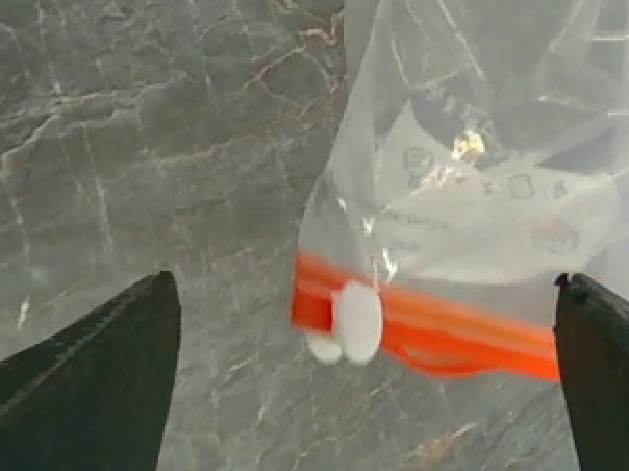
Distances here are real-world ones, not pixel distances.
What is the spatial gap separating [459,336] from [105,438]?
9.2 centimetres

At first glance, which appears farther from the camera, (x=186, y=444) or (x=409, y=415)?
(x=409, y=415)

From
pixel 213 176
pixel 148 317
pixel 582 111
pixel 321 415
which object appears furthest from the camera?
pixel 582 111

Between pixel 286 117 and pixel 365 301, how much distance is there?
10.6 cm

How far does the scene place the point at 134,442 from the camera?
0.411 feet

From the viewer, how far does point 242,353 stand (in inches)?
9.93

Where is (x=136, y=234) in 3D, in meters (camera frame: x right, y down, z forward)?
(-0.048, -0.001, 0.224)

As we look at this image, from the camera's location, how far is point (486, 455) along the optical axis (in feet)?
1.097

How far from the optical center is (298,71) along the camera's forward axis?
0.247m

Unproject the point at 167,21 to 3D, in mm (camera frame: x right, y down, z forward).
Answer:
(-39, -57, 219)

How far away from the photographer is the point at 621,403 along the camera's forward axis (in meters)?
0.110

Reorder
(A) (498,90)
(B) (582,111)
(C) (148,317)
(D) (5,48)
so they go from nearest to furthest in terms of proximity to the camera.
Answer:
(C) (148,317), (D) (5,48), (A) (498,90), (B) (582,111)

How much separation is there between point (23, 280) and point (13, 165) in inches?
1.13

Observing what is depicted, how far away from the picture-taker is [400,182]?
0.276 metres

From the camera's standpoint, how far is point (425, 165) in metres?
0.283

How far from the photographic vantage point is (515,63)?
0.998ft

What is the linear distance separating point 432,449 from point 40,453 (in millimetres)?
241

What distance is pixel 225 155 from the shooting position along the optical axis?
237mm

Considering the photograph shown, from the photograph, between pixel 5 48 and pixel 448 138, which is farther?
pixel 448 138

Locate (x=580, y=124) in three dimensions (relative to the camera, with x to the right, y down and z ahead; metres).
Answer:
(0.112, -0.047, 0.333)

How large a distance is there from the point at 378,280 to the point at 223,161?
0.090m

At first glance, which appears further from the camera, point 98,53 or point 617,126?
point 617,126

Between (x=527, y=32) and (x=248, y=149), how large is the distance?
13.2 centimetres
